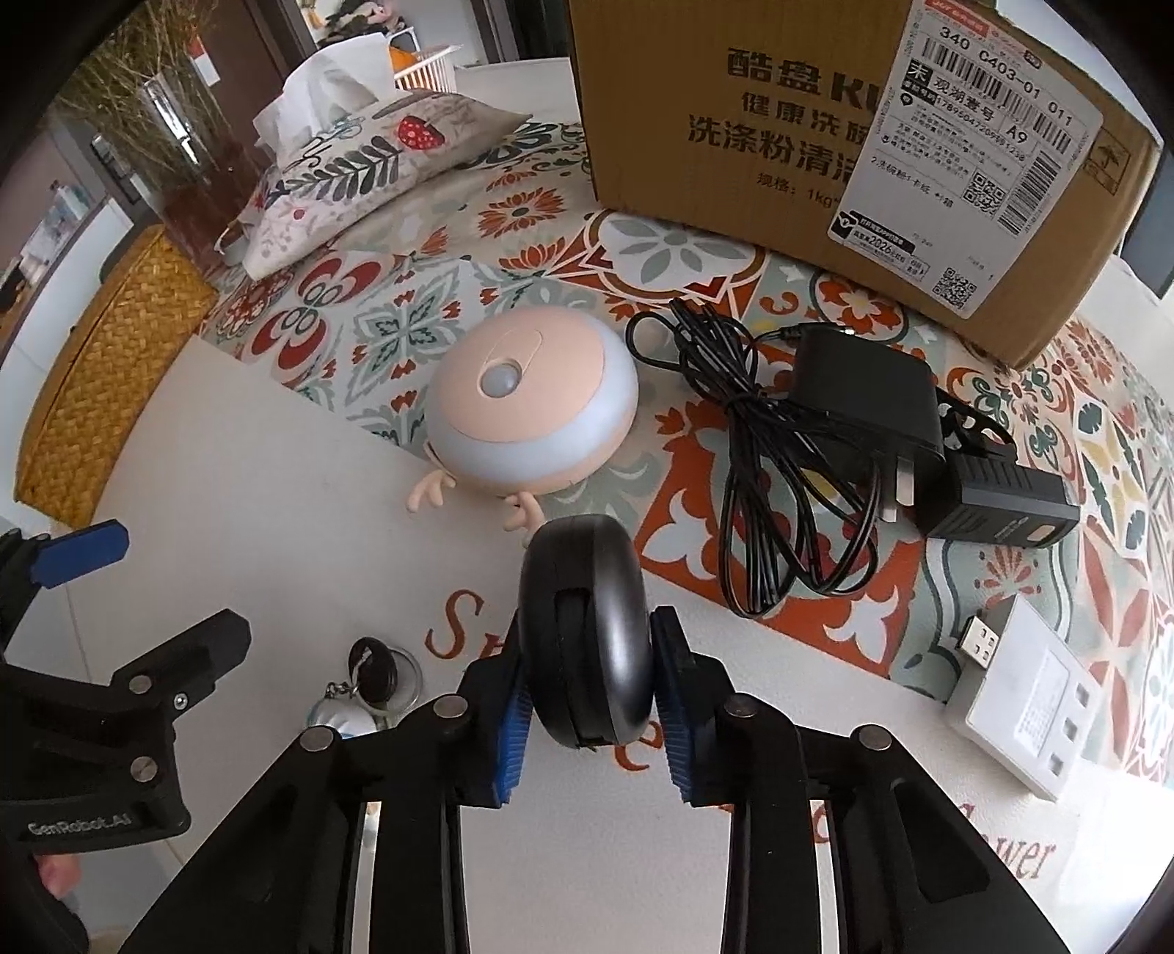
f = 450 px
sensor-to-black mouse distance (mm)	84
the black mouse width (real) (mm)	26
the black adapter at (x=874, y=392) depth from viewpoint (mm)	116
